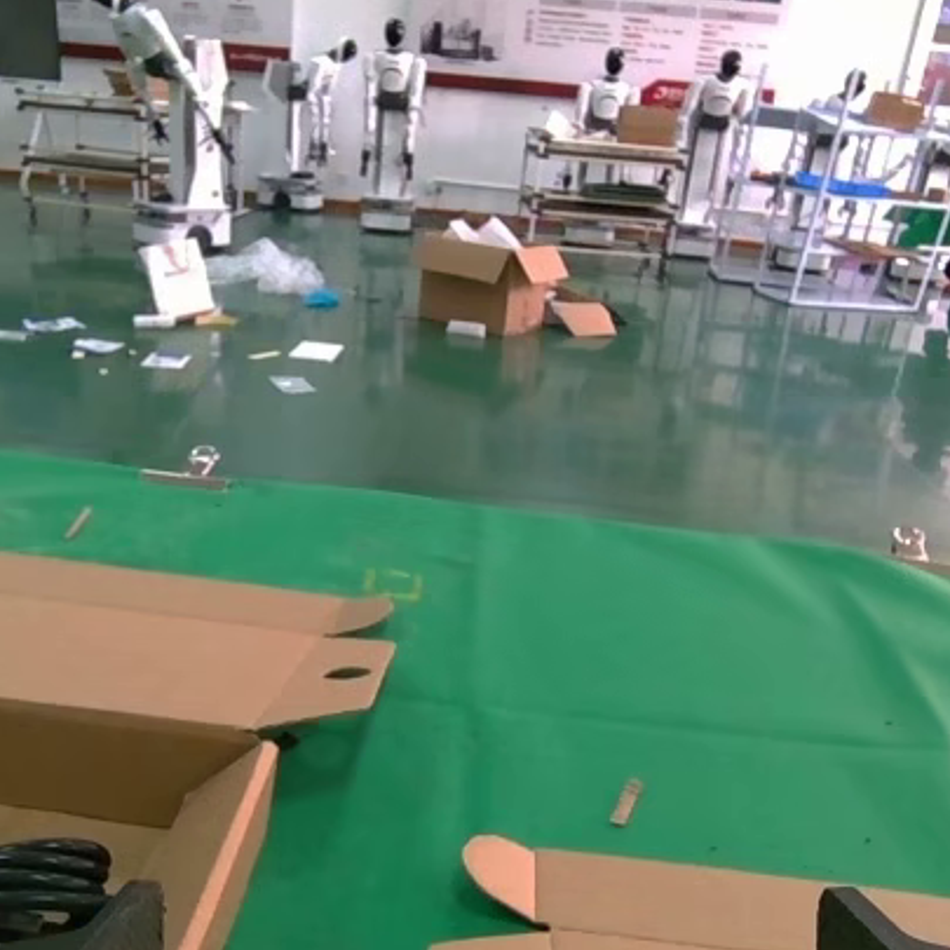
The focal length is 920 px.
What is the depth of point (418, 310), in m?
4.326
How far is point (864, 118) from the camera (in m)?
4.615
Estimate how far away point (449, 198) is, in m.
5.624
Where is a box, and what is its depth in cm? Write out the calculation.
Position in the image: (482, 285)
Opposite edges: (420, 280), (546, 293)
Span in the image = √((546 - 420)² + (293 - 280)²) = 127 px
Physical span ≈ 56.0 cm
Distance from the camera = focal length × physical span / span in the image = 920 × 56.0 / 127 = 405.7 cm
